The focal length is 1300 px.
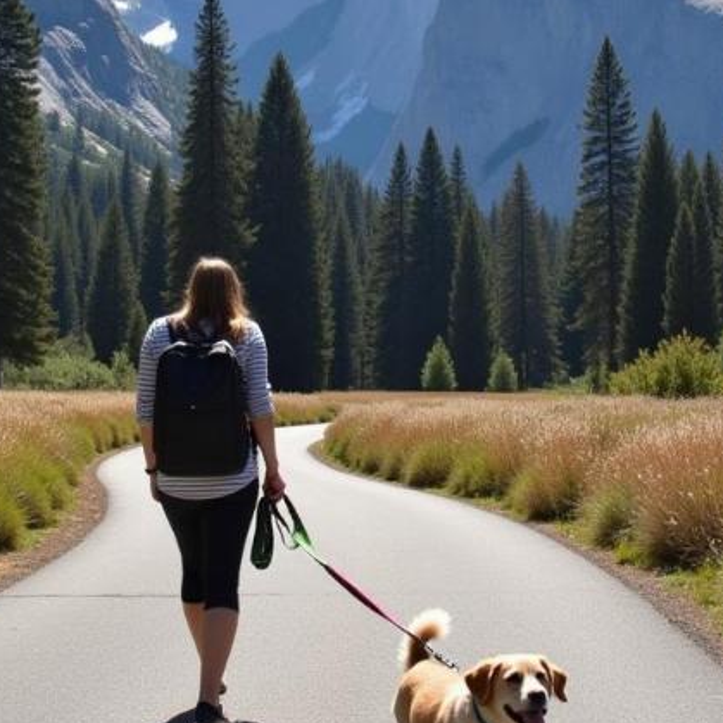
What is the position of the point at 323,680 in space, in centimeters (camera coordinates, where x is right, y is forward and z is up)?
(-23, 805, -190)

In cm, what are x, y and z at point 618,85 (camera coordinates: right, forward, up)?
(1468, 7295, 1573)

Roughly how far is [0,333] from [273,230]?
28.0 m

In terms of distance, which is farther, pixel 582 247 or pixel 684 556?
pixel 582 247

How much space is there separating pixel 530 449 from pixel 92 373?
1817 inches

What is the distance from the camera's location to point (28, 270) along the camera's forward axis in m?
48.7

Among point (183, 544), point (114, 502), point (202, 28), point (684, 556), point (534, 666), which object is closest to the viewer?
point (534, 666)

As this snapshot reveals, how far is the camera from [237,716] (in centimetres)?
715

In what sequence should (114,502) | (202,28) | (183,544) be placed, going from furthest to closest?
(202,28) → (114,502) → (183,544)

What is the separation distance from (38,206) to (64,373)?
13831mm

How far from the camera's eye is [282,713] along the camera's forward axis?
7.24 m

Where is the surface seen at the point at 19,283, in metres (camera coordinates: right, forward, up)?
(-12.65, 48.49, 2.90)

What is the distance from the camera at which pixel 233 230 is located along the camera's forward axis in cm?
6669

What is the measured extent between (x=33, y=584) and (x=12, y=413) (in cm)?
1099

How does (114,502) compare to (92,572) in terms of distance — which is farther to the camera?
(114,502)

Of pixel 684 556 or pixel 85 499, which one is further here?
pixel 85 499

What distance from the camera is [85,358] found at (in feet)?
237

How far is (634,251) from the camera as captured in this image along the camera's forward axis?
72.5 m

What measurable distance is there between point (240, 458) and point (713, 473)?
23.0ft

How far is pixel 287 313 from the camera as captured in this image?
2859 inches

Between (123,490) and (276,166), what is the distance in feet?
180

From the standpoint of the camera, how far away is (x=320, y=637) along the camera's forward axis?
949 centimetres

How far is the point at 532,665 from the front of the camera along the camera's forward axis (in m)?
5.00
